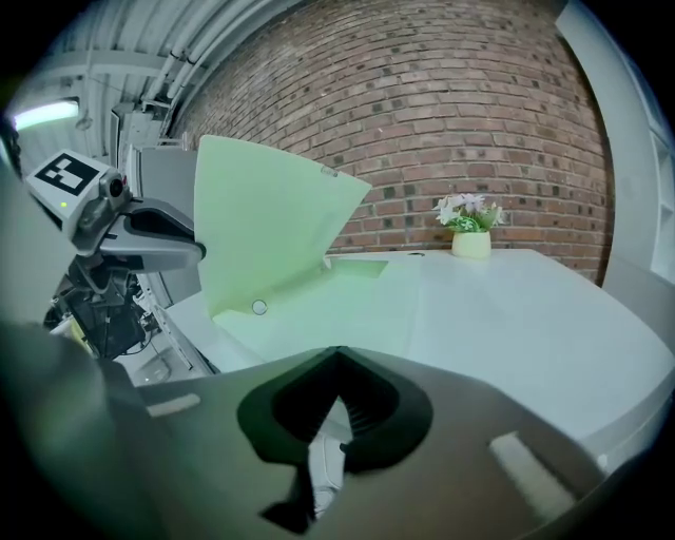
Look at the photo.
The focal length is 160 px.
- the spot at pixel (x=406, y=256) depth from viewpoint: 52 centimeters
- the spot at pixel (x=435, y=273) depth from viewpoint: 35 centimeters
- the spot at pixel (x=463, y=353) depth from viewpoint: 14 centimeters
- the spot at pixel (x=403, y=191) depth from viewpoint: 54 centimeters
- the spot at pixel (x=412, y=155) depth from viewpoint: 48 centimeters
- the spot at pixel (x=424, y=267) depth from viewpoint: 40 centimeters
